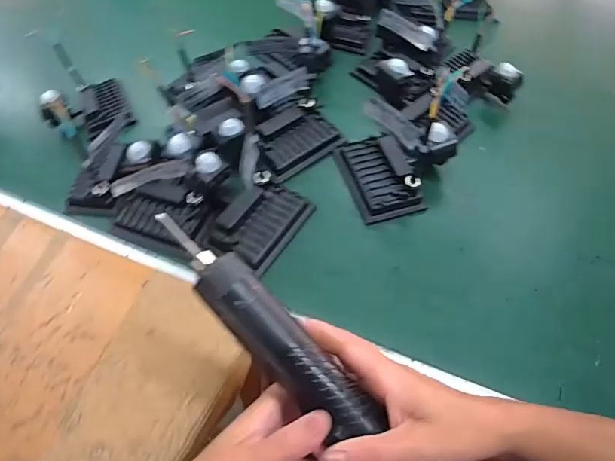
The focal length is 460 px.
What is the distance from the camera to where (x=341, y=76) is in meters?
0.615

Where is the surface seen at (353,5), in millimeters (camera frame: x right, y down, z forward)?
(96, -356, 689)

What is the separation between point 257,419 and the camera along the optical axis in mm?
250

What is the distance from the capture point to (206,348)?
14.72 inches

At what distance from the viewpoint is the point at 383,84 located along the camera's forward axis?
1.870 feet

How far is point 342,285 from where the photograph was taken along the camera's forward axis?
43.7cm

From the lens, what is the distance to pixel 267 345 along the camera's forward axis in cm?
25.0

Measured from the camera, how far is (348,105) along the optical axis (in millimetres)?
584

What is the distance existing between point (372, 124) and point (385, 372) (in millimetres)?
373

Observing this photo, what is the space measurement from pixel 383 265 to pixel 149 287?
226 millimetres

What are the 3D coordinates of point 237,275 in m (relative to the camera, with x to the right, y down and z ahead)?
(-0.039, 0.025, 0.254)

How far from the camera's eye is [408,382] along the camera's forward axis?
9.73 inches

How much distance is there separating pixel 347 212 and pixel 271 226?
0.282 feet

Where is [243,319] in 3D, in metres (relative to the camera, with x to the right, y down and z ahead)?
(-0.034, 0.049, 0.248)

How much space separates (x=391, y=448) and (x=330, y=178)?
341mm

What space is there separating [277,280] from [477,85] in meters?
0.412

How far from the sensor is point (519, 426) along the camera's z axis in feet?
0.791
